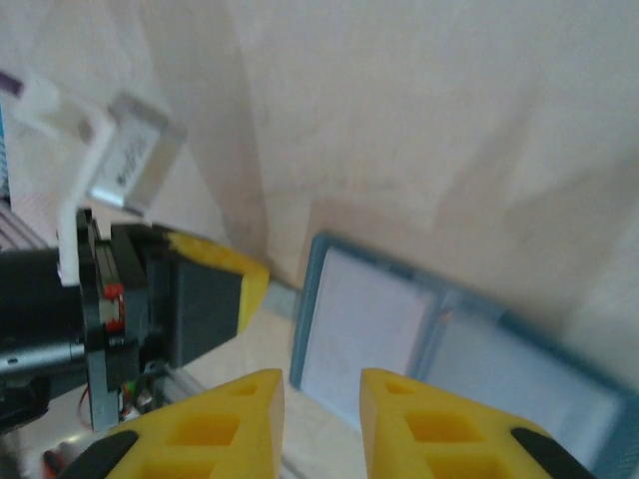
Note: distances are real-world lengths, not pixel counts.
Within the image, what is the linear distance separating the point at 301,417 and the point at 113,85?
290 millimetres

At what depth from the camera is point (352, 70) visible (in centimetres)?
18.5

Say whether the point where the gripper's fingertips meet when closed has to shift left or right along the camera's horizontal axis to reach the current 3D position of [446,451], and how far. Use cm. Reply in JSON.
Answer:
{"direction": "right", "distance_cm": 1.8}

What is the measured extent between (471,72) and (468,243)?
0.07m

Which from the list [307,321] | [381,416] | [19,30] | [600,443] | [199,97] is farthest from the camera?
[19,30]

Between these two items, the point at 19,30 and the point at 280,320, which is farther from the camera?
the point at 19,30

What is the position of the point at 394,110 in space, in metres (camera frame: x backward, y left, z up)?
(-0.177, -0.036, 0.059)

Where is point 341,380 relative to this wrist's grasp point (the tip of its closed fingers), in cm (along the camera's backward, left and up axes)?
(-13.4, -1.4, -4.6)

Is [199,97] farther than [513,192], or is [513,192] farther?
[199,97]

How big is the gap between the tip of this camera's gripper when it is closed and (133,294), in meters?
0.09

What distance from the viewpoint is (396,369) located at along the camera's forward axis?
7.57 inches

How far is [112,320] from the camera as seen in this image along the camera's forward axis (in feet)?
0.49

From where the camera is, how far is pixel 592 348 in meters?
0.15

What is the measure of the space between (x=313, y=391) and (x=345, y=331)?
2.24 inches

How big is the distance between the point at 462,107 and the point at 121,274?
152mm

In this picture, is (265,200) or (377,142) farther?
(265,200)

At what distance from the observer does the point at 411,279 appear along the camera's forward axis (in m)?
0.18

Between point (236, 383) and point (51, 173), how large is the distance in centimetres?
44.1

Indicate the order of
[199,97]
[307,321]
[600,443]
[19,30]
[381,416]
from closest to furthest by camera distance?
[381,416] → [600,443] → [307,321] → [199,97] → [19,30]

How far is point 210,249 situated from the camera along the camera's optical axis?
8.68 inches

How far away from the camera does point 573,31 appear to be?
13.3 centimetres

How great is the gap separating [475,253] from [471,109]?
6.0cm

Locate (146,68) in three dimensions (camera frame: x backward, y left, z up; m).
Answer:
(-0.281, 0.122, 0.125)

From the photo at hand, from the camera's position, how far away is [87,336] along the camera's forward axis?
0.478ft

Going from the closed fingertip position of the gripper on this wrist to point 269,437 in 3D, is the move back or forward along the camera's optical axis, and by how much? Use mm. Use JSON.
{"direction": "back", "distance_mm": 22}

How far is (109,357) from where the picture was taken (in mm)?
150

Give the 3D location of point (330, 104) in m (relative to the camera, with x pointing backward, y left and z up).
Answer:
(-0.196, -0.008, 0.068)
